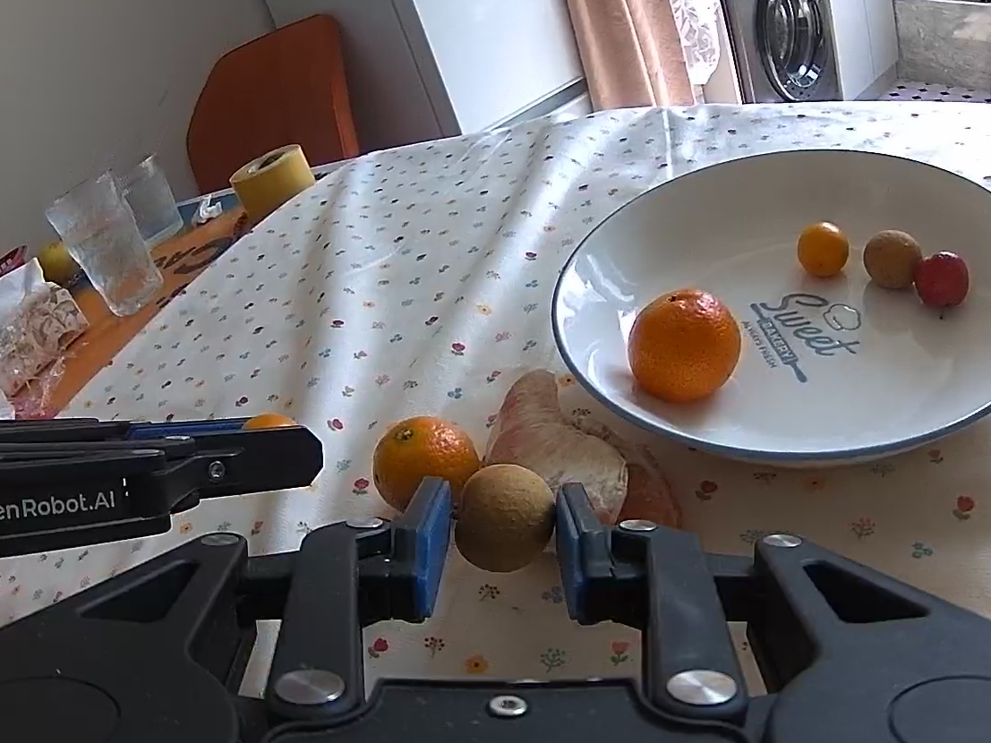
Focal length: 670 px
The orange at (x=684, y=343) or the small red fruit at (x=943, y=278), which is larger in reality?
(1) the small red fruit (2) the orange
2
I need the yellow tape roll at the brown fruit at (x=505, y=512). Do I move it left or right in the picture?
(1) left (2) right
2
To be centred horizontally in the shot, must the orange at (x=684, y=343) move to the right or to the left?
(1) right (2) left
2
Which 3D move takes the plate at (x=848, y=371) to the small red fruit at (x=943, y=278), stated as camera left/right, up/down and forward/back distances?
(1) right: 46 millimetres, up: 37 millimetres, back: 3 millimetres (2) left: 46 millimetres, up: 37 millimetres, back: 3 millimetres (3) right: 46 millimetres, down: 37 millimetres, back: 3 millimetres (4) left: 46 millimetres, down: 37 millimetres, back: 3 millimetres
1
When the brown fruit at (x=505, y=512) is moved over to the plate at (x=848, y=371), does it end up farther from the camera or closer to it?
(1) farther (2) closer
1
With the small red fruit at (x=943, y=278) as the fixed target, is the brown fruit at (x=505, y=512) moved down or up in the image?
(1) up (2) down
1
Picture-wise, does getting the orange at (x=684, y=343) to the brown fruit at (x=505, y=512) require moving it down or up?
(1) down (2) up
1
